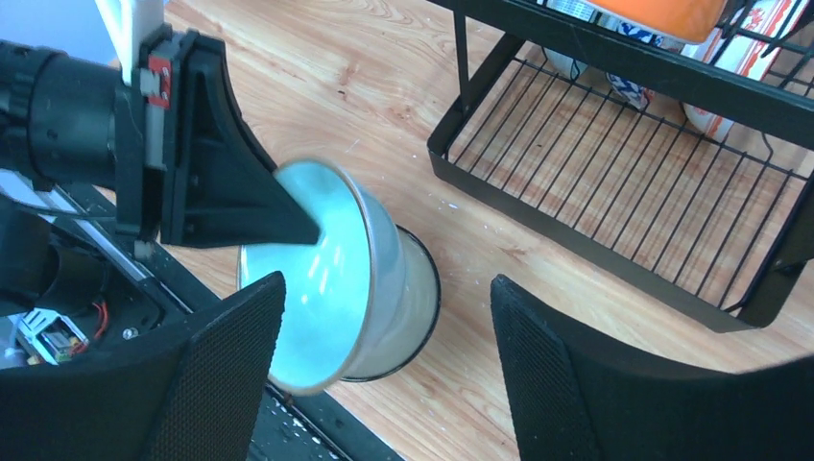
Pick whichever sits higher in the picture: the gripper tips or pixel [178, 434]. The gripper tips are higher in the picture.
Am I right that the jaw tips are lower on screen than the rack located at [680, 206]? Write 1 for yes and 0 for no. 1.
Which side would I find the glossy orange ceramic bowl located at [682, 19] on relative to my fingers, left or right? Looks like right.
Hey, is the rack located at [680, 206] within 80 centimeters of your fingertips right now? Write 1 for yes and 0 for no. 1
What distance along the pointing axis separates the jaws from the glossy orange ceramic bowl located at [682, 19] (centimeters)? Looks like 7.2 centimeters.
